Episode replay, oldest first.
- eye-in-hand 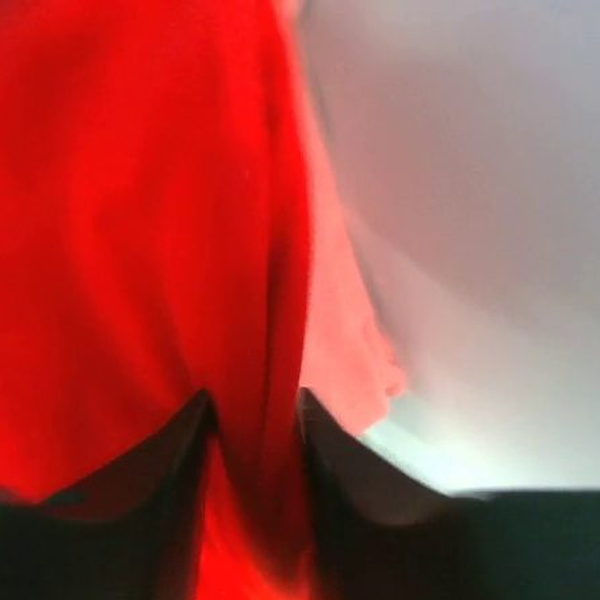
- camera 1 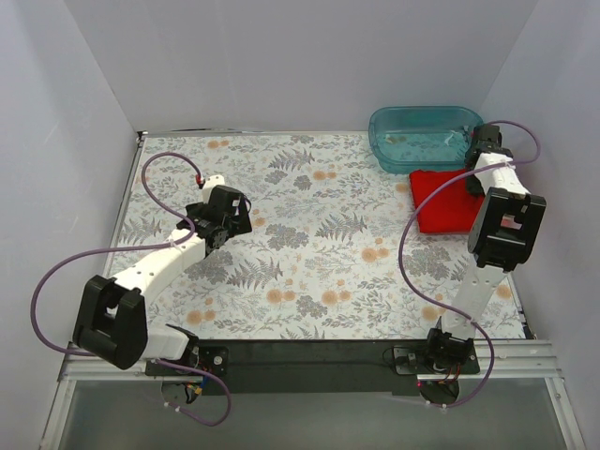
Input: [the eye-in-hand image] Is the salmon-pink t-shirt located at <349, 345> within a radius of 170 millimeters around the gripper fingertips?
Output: yes
